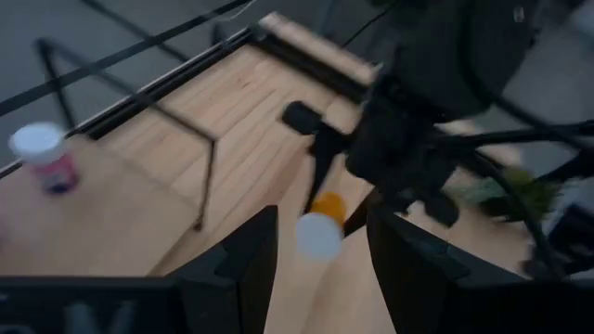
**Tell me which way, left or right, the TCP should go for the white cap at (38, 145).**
left

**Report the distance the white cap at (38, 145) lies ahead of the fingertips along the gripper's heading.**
approx. 0.175 m

